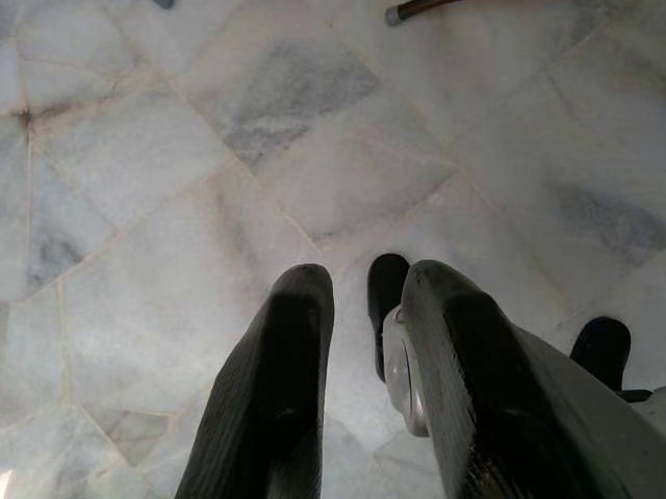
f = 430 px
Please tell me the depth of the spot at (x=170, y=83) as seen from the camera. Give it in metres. 0.698 m from the camera.
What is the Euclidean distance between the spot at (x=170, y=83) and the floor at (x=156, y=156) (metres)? It's about 0.125 m.
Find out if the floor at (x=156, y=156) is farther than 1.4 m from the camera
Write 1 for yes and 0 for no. 0
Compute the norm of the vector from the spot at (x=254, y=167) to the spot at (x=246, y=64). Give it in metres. 0.174 m
